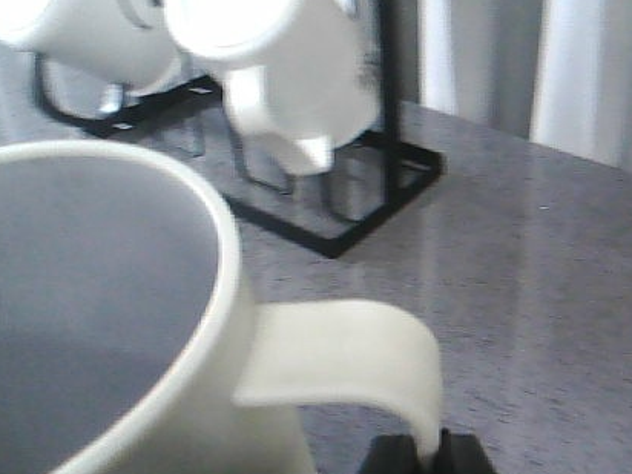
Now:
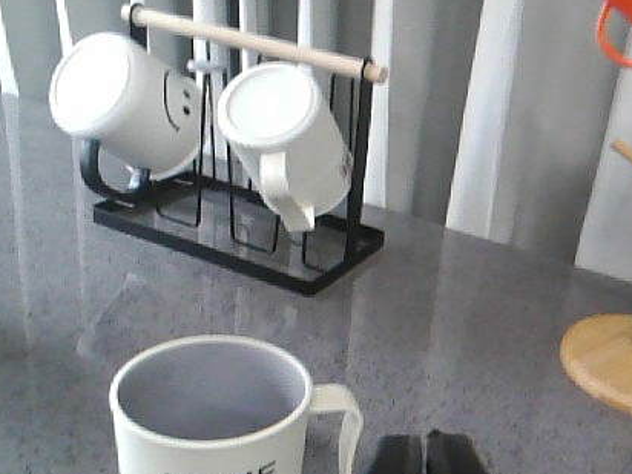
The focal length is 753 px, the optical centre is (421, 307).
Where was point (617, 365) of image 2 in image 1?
out of view
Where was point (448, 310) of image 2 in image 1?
[521, 281]
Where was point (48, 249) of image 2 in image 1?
hidden
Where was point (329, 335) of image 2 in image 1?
hidden
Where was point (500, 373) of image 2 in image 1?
[588, 393]
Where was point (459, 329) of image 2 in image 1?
[533, 313]
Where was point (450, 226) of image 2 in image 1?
[535, 140]
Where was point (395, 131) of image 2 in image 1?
[463, 7]
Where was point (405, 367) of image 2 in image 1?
[447, 383]
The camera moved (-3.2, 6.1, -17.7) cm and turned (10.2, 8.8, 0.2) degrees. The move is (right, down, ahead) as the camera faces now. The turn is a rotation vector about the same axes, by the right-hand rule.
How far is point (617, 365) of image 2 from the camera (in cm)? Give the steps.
Match in image 1: out of view, so can't triangulate
Depth by eye ≈ 55.3 cm
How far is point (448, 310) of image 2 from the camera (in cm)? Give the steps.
Match in image 1: (521, 281)
Lens distortion: small
Corrected for the turn = (521, 281) rotated by (-10.2, -8.8, -0.2) degrees = (405, 416)
Shift in y = 416 − 310 = 106 px
Pixels from centre = 416 − 307 = 109 px
Depth = (focal length × move down − pixels from centre × move ahead) ÷ shift = (753 × 6.1 − 109 × (-17.7)) ÷ 106 = (4593.3 − (-1929.3)) ÷ 106 = 6522.6 ÷ 106 = 61.5 cm
